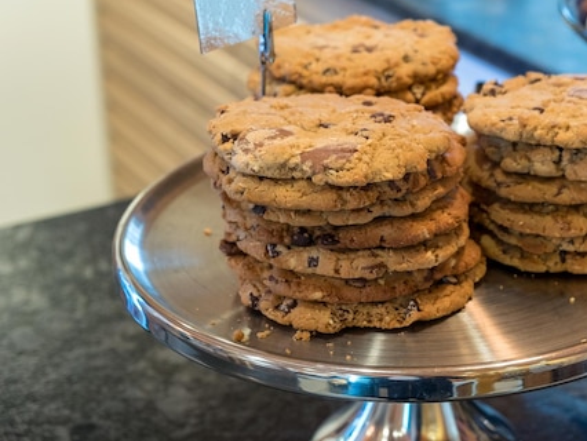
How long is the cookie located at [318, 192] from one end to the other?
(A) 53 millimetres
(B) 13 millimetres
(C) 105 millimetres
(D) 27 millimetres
(C)
